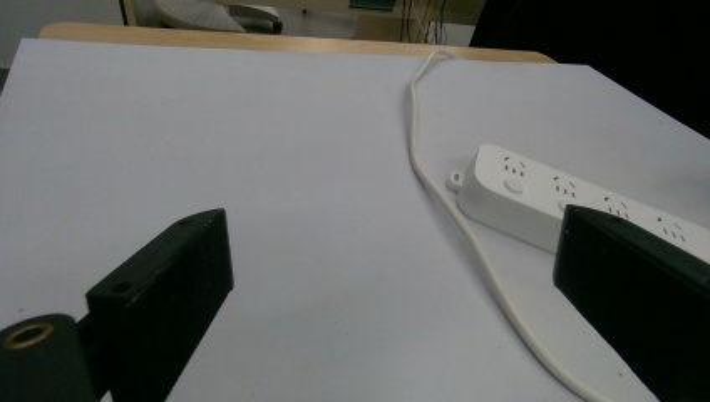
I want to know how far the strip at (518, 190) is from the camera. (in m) 0.262 m
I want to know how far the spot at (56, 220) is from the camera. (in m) 0.200 m
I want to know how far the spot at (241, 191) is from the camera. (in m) 0.246 m
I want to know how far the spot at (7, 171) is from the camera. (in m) 0.217 m
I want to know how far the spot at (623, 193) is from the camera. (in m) 0.358 m
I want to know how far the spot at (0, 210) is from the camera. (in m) 0.198 m
